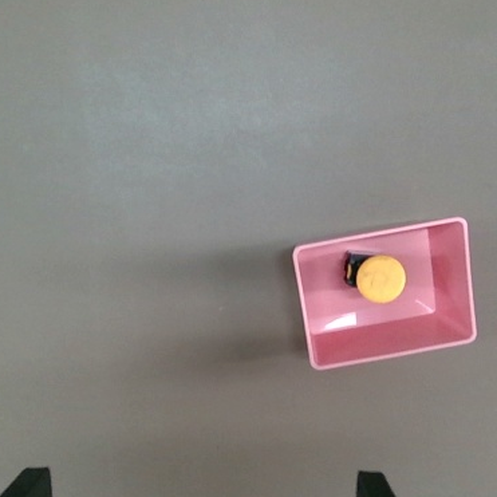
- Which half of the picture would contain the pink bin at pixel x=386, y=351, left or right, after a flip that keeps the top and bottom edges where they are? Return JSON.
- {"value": "left"}
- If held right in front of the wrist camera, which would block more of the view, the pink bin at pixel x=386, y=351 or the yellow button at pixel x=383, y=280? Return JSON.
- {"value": "the pink bin"}
